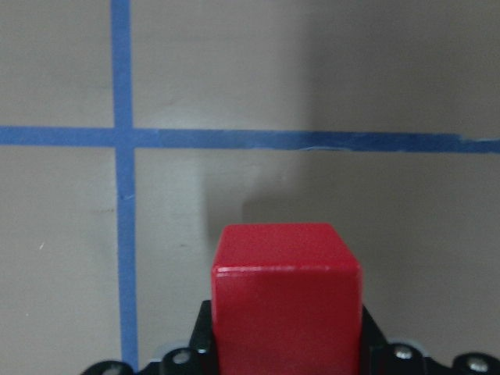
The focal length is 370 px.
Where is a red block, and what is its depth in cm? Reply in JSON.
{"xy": [287, 279], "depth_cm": 12.0}
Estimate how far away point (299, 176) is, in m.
0.186
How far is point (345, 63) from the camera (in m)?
0.175
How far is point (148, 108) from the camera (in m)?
0.180
